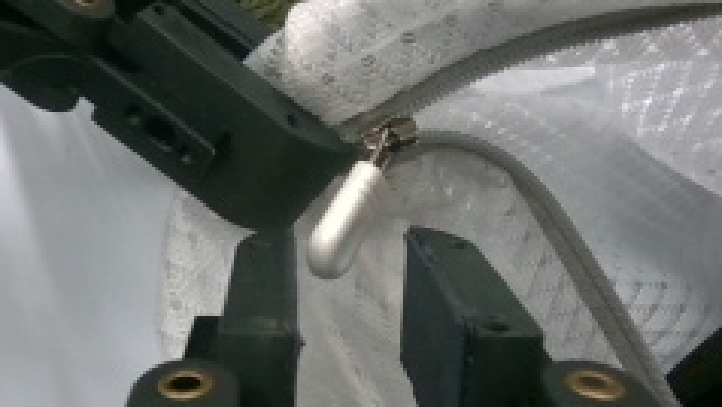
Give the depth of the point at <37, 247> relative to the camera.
22.7 centimeters

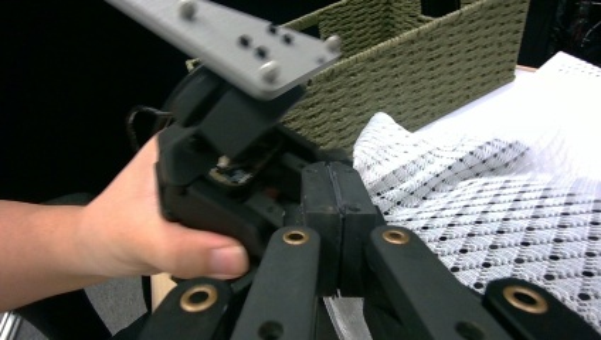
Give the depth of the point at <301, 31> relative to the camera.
53.5 centimeters

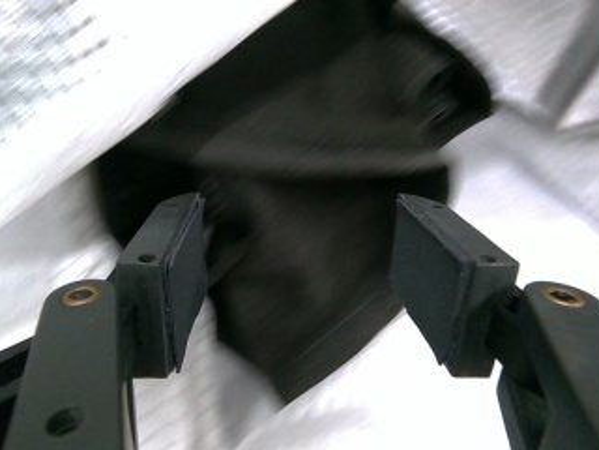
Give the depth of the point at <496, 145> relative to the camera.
25.0 centimeters

